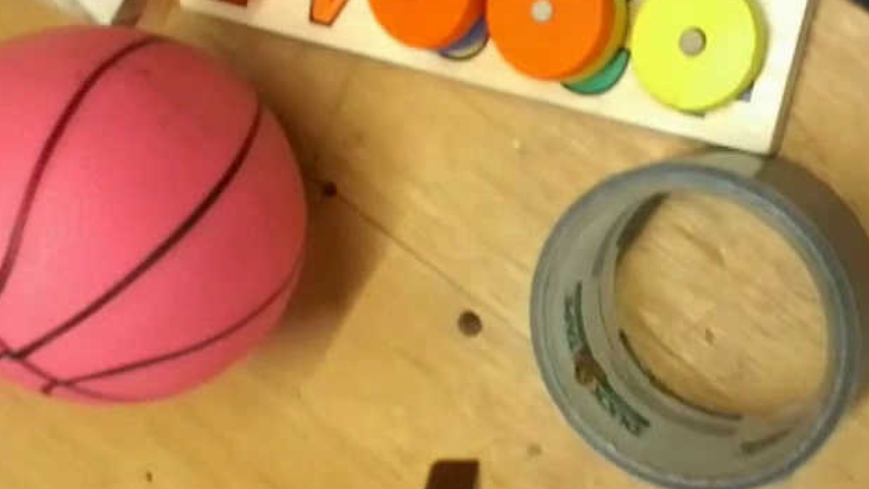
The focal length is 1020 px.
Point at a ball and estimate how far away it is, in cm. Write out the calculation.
Location: (104, 193)
Opposite edges: (101, 28), (101, 401)
Size in pixels = 401 − 28 = 373 px
Physical size ≈ 10.9 cm
Distance from the camera = focal length × physical size / size in pixels = 1020 × 10.9 / 373 = 29.8 cm
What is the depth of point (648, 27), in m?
0.283
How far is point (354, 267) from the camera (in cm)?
37.0
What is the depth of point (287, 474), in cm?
41.0
